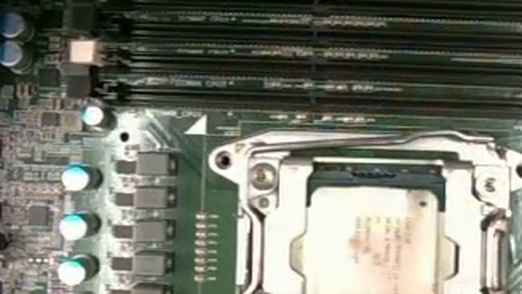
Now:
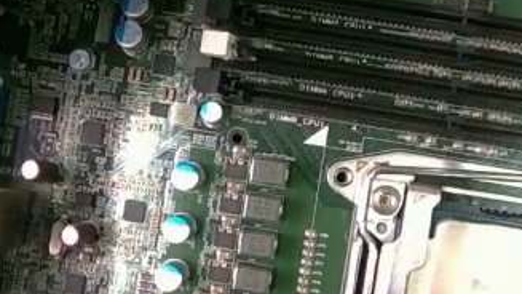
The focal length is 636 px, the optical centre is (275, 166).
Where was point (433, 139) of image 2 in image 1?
[303, 115]
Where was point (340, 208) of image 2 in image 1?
[226, 189]
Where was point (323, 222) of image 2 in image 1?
[211, 204]
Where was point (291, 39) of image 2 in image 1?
[162, 39]
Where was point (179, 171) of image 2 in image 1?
[69, 174]
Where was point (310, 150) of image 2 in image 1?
[192, 140]
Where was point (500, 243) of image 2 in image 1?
[372, 203]
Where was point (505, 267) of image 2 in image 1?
[379, 224]
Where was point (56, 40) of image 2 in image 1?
out of view
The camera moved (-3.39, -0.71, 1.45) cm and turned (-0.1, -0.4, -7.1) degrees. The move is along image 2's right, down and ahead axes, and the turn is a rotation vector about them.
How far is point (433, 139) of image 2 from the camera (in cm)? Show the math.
Match in image 1: (303, 115)
Lens distortion: small
Corrected for the turn = (303, 115) rotated by (0.1, 0.4, 7.1) degrees = (314, 118)
Disparity in x = 314 - 433 = -119 px
Pixels from centre = 314 - 275 = 39 px
Depth = (focal length * move right - pixels from centre * move ahead) / disparity = (636 * (-3.39) - 39 * 1.45) / (-119) = (-2156.04 - 56.55) / (-119) = -2212.59 / (-119) = 18.6 cm
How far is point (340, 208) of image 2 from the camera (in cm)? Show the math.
Match in image 1: (226, 189)
Lens distortion: small
Corrected for the turn = (226, 189) rotated by (0.1, 0.4, 7.1) degrees = (228, 182)
Disparity in x = 228 - 340 = -112 px
Pixels from centre = 228 - 275 = -47 px
Depth = (focal length * move right - pixels from centre * move ahead) / disparity = (636 * (-3.39) - (-47) * 1.45) / (-112) = (-2156.04 - (-68.15)) / (-112) = -2087.89 / (-112) = 18.6 cm
